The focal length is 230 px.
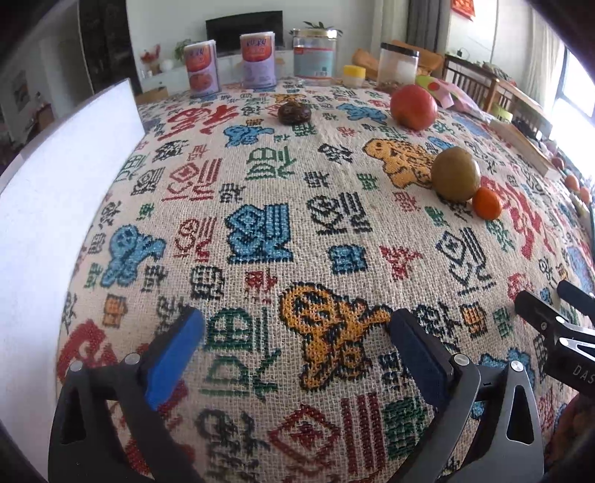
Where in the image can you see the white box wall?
(55, 222)

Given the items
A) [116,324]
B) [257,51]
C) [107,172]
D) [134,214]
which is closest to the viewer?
[116,324]

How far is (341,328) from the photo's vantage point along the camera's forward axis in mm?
110

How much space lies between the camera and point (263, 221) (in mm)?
153

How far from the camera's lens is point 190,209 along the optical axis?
0.162 metres

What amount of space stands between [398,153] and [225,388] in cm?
25.0

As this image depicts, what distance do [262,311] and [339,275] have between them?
47 millimetres

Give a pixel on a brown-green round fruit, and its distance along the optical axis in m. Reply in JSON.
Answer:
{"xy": [455, 179], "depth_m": 0.148}

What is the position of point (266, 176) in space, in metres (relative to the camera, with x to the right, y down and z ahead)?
(-0.023, -0.058, 0.183)

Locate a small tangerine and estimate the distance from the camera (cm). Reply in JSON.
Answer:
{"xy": [487, 202], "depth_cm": 14.5}

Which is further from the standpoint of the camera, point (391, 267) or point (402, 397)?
point (391, 267)

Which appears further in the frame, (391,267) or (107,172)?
(107,172)

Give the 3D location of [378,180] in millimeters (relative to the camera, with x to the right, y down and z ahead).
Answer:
(72, -56, 181)

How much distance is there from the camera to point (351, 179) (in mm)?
178

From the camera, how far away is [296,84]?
380mm

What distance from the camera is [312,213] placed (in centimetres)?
15.7

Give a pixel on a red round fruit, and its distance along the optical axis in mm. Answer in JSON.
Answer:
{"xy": [413, 107], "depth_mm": 221}

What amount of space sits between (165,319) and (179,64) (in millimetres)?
3033

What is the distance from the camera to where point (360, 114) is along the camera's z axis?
0.906 ft

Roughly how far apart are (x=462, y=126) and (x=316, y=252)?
0.413 metres

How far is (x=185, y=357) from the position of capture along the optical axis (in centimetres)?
8.5

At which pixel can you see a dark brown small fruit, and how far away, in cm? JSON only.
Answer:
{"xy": [293, 113], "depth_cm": 23.4}
